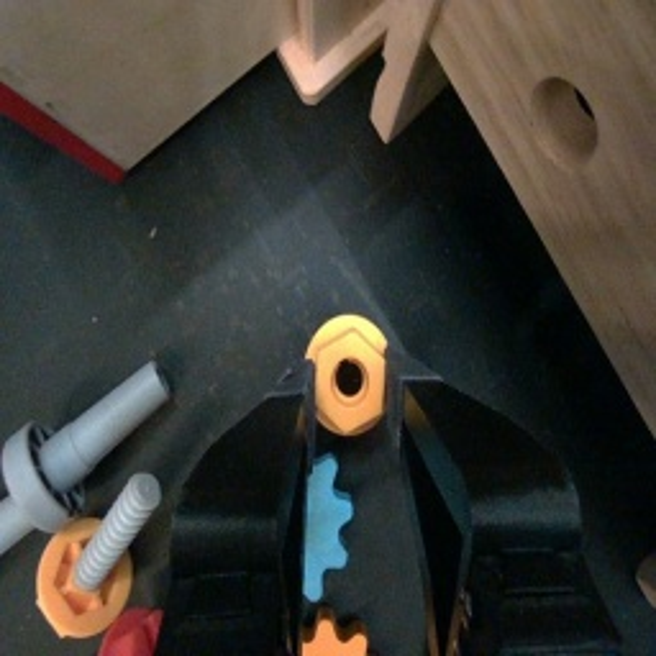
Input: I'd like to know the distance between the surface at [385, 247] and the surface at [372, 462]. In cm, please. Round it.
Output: Roughly 6 cm in a straight line.
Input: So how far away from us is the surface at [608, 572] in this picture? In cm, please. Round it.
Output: 14 cm.
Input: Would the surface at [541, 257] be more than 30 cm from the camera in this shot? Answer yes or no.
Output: no
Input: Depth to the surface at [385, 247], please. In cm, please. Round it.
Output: It's about 14 cm away.
